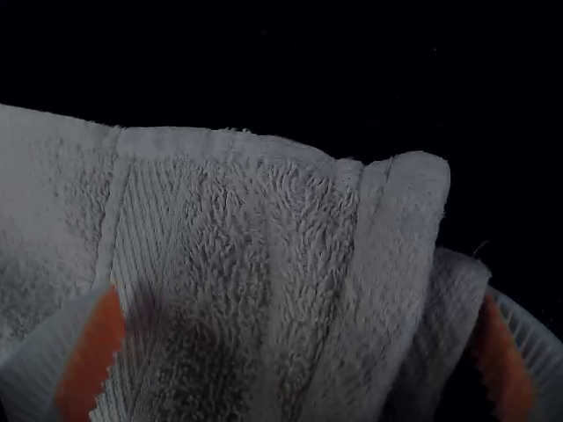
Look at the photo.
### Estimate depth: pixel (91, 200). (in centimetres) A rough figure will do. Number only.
13

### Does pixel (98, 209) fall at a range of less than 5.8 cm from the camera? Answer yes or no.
No

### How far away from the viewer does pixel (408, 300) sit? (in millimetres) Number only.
90

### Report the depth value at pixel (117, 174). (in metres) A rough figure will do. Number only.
0.12

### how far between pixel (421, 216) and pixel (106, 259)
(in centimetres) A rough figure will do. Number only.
8

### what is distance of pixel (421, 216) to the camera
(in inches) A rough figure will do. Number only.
4

